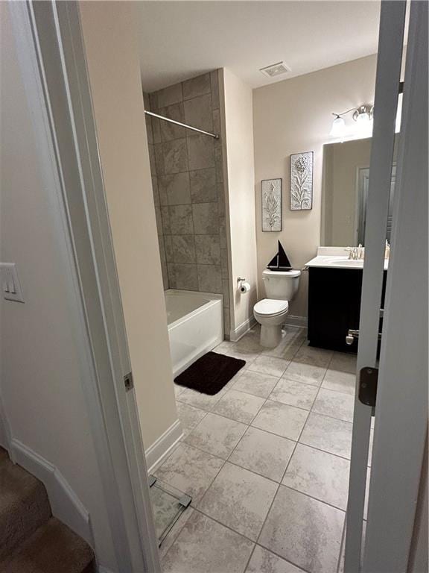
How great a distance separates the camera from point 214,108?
257 cm

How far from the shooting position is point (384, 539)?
1.92ft

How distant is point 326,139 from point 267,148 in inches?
22.7

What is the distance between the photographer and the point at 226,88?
98.3 inches

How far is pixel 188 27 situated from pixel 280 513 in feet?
9.20

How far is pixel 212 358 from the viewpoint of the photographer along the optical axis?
107 inches

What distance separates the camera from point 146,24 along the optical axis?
5.97 ft

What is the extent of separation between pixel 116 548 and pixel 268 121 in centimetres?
331

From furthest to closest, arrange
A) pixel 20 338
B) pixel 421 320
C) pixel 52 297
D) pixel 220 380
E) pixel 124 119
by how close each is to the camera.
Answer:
pixel 220 380
pixel 124 119
pixel 20 338
pixel 52 297
pixel 421 320

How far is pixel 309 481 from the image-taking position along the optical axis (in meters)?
1.47

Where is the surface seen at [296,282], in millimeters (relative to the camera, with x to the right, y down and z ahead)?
(854, -43, 3027)

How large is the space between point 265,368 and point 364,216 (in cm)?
162

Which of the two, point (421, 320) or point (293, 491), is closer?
point (421, 320)

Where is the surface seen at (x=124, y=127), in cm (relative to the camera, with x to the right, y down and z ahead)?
(-39, -69, 126)

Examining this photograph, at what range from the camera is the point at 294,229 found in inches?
119

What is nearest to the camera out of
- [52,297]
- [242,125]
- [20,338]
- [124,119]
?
[52,297]

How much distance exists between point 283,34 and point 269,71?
1.85 ft

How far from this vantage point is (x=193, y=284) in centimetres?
319

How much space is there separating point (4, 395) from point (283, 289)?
2430 mm

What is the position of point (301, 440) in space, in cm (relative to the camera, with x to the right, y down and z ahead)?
(52, 92, 173)

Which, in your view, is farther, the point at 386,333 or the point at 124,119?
the point at 124,119

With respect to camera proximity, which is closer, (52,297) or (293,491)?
(52,297)

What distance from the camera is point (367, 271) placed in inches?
21.7
